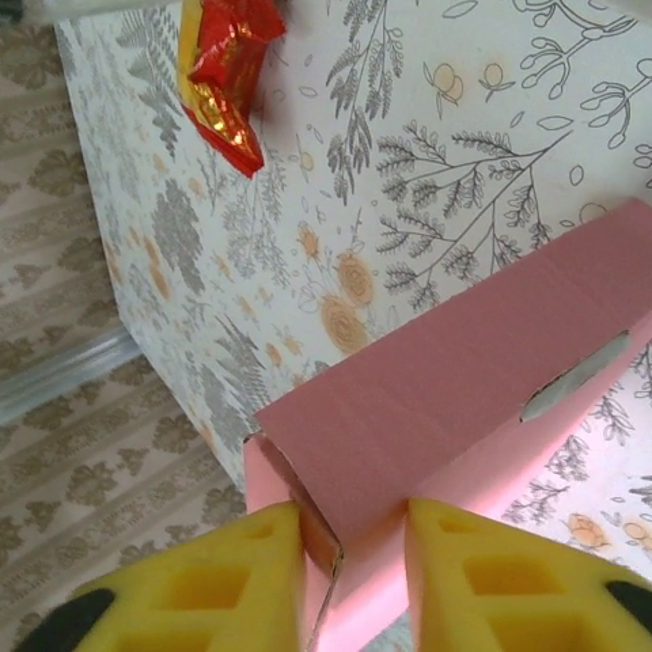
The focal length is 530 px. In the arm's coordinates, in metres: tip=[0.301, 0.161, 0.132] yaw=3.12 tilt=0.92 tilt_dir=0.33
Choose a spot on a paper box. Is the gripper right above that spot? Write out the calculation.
Paper box: at (454, 408)
Going straight down, the gripper lands at: (358, 527)
Gap right in the image ~ -0.002 m
Gap up in the image ~ 0.011 m
Image right, in the arm's axes = (cos(yaw), sin(yaw)) = (cos(3.12), sin(3.12)) = (-1.000, 0.022)
Image up, in the arm's axes = (-sin(yaw), cos(yaw)) = (-0.022, -1.000)
Move = gap right * image right + gap up * image up = -0.002 * (-1.000, 0.022) + 0.011 * (-0.022, -1.000) = (0.002, -0.011) m
Target = tip + move = (0.301, 0.161) + (0.002, -0.011) = (0.303, 0.150) m
Distance to move = sqrt(0.002**2 + (-0.011)**2) = 0.011 m
Lined up (within 0.02 m)? 0.011 < 0.02, so yes
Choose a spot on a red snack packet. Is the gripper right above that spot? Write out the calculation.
Red snack packet: at (226, 34)
Going straight down, the gripper lands at: (358, 527)
Gap right in the image ~ -0.175 m
Gap up in the image ~ 0.039 m
Image right, in the arm's axes = (cos(yaw), sin(yaw)) = (cos(3.12), sin(3.12)) = (-1.000, 0.022)
Image up, in the arm's axes = (-sin(yaw), cos(yaw)) = (-0.022, -1.000)
Move = gap right * image right + gap up * image up = -0.175 * (-1.000, 0.022) + 0.039 * (-0.022, -1.000) = (0.174, -0.043) m
Target = tip + move = (0.301, 0.161) + (0.174, -0.043) = (0.475, 0.118) m
Distance to move = sqrt(0.174**2 + (-0.043)**2) = 0.179 m
Lined up (within 0.02 m)? 0.179 >= 0.02, so no
